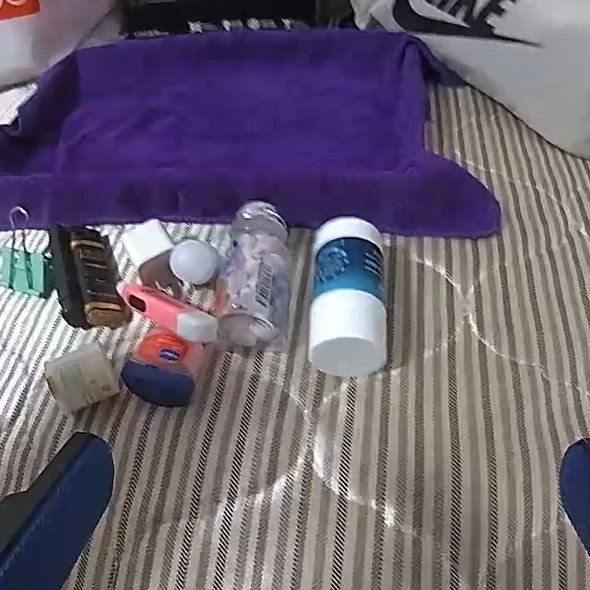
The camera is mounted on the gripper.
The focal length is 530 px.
> To set a cup at the far right of the pair in the image, next to which object should it go, the pink pen at (166, 310) or the white-and-blue tube at (347, 295)?
the white-and-blue tube
> A person stands in front of the camera, facing it. Which of their hands, left or right, is farther from the blue tin at (161, 365)?
left
